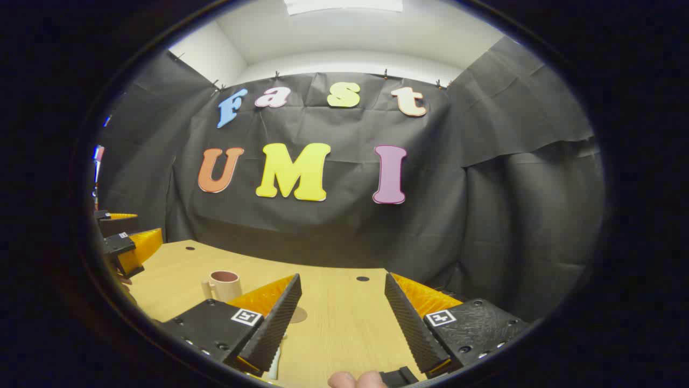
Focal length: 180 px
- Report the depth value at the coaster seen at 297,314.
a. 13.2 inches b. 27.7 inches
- a
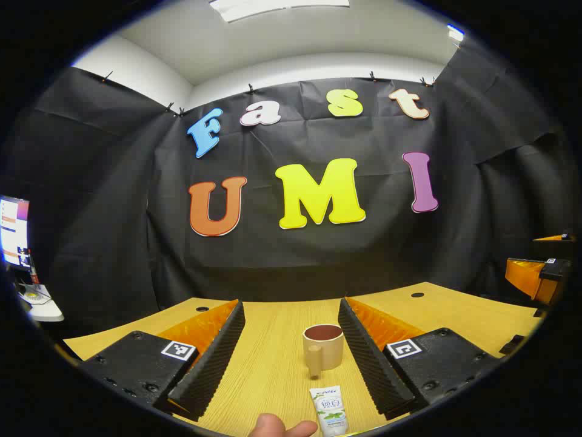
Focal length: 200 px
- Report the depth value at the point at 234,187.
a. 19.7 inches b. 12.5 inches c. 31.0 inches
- c
